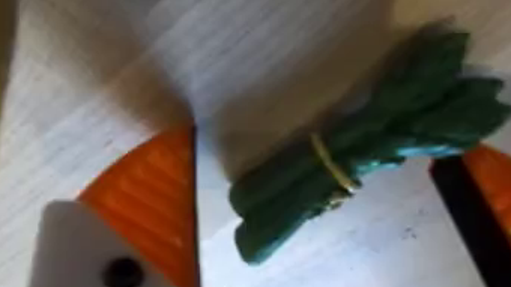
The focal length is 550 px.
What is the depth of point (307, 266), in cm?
24.2
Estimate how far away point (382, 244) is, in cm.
23.7
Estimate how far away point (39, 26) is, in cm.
16.2
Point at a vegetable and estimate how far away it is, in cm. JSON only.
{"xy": [433, 110], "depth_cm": 16.7}
